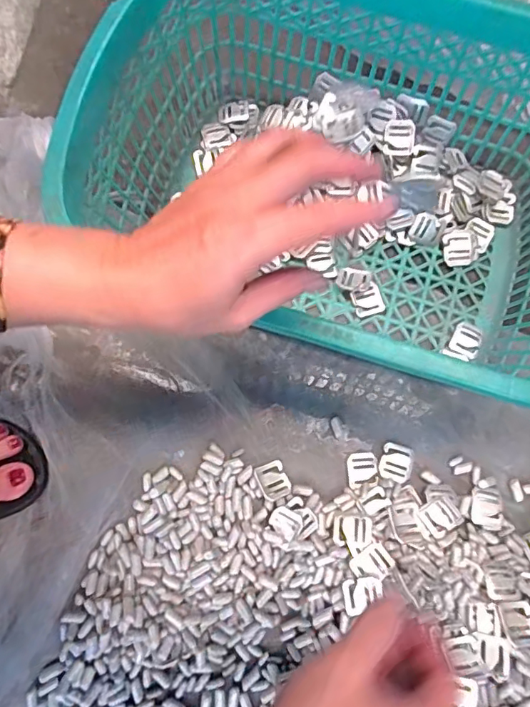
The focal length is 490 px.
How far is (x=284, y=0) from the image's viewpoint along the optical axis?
46.7cm

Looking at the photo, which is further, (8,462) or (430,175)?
(430,175)

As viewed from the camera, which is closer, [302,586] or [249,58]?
[302,586]

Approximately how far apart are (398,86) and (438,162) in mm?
85

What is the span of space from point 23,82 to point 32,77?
0.037ft

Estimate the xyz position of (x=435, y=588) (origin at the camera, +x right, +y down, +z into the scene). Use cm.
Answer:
(14.8, 20.5, 41.5)

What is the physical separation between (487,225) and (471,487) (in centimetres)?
27.8

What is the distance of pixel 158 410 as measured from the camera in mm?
472

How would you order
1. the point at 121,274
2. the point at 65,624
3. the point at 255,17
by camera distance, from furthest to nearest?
the point at 255,17 > the point at 65,624 > the point at 121,274

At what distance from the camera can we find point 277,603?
1.429 ft

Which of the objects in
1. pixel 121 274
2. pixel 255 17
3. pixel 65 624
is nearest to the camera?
pixel 121 274

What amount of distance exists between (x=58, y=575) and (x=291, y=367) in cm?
28.3

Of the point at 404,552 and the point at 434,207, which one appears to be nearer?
the point at 404,552

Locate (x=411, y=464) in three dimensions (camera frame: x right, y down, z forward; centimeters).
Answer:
(14.3, 10.8, 46.8)

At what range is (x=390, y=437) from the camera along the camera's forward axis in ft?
1.586

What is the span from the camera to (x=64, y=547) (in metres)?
0.429

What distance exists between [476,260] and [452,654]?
1.240 feet

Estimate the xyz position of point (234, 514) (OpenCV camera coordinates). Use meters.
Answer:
(-0.029, 0.152, 0.457)

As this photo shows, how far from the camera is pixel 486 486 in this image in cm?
46.5

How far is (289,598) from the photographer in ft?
1.434

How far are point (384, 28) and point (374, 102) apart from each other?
6.4 centimetres

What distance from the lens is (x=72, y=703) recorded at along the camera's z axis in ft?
1.382

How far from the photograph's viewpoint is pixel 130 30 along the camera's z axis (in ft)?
1.368
